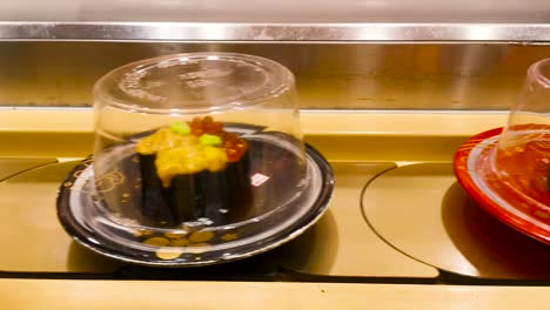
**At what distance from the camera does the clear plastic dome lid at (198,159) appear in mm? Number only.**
502

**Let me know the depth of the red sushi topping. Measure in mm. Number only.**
519

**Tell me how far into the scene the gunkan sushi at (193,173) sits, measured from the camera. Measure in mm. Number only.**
499

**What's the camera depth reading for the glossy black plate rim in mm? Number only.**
457

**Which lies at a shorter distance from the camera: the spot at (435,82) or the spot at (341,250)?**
spot at (341,250)

